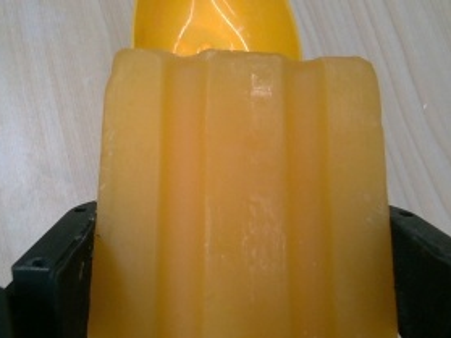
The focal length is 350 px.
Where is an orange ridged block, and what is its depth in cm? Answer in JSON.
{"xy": [243, 295], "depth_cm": 7.5}
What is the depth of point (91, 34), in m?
0.217
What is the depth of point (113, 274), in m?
0.077
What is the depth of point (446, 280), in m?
0.065
